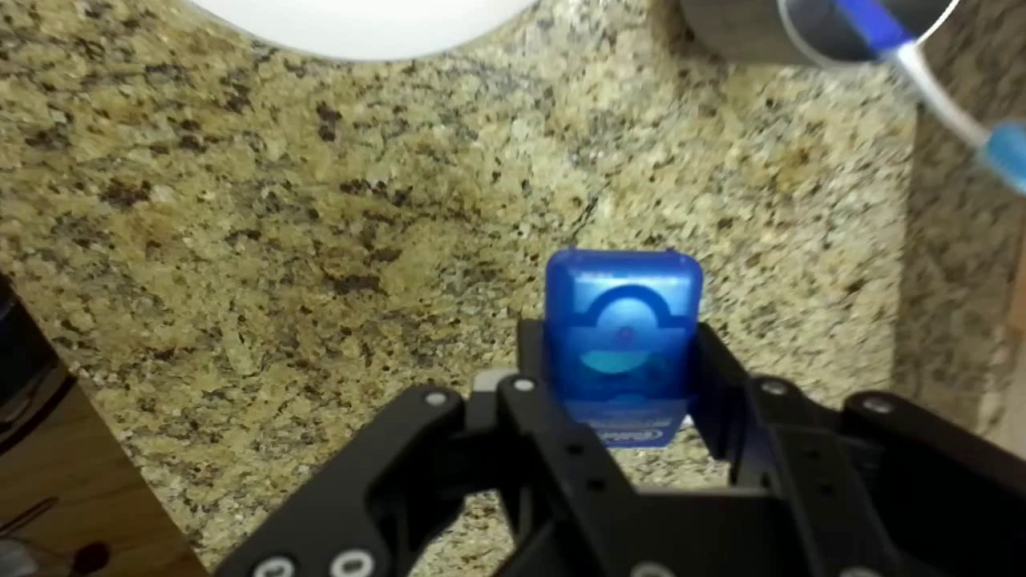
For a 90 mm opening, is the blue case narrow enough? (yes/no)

yes

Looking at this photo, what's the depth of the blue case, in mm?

147

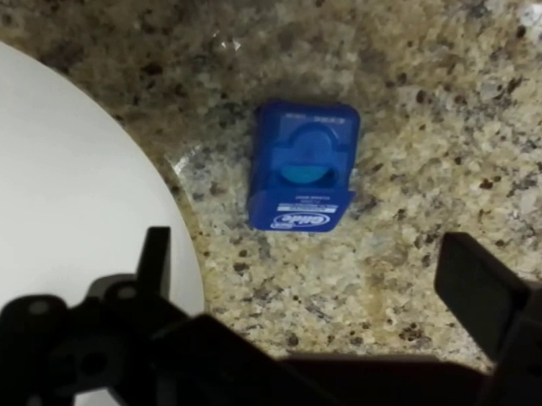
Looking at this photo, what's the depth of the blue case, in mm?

203

